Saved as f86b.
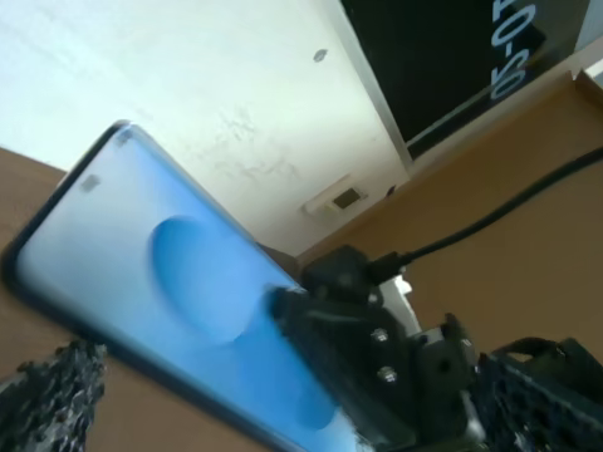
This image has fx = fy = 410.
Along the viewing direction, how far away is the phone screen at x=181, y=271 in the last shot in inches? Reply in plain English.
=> Somewhere near 5.4 in.
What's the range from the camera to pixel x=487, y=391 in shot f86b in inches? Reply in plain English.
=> I'd say 3.7 in.
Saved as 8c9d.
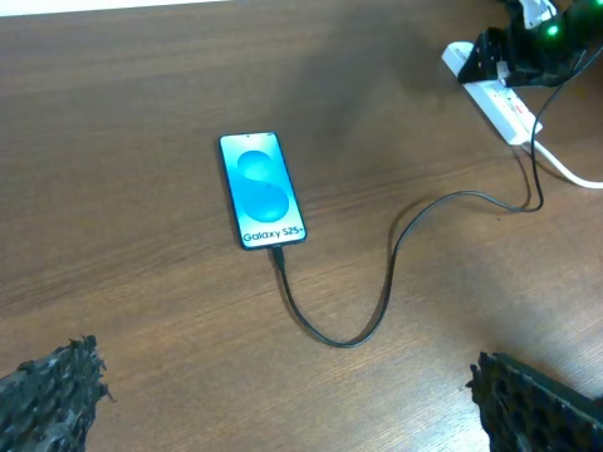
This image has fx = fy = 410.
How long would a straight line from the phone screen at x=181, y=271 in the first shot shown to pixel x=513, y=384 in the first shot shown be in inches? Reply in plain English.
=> Straight line: 4.0 in.
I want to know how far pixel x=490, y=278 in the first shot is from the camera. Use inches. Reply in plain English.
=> Pixel x=490, y=278 in the first shot sits about 35.3 in away.
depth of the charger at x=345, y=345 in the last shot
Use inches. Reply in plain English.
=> 16.5 in.
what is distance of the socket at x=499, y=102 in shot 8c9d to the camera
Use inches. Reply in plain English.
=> It's 25.4 in away.
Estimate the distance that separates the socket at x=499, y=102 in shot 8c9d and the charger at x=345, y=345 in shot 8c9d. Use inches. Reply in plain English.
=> Somewhere around 18.6 in.
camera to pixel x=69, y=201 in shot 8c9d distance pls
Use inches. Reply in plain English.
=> Depth: 17.0 in.
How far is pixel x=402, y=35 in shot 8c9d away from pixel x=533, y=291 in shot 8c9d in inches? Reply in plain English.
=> 19.0 in or so.
